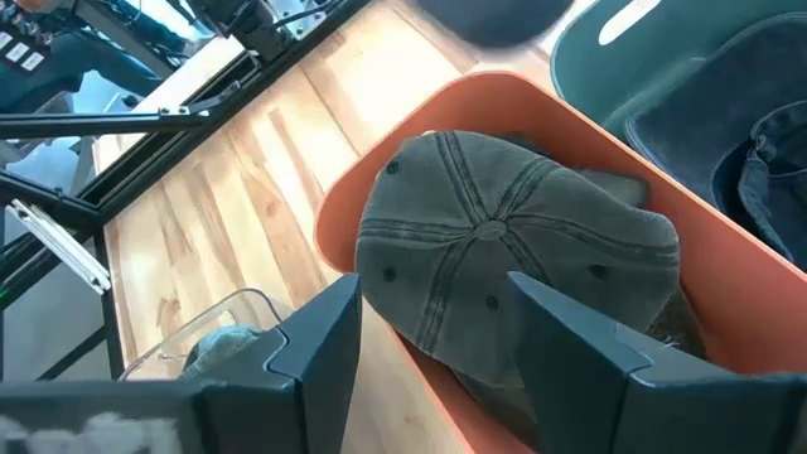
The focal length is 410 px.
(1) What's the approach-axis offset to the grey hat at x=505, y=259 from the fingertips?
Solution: 110 millimeters
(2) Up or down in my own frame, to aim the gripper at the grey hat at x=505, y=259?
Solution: down
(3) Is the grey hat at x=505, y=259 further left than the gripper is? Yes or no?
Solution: no
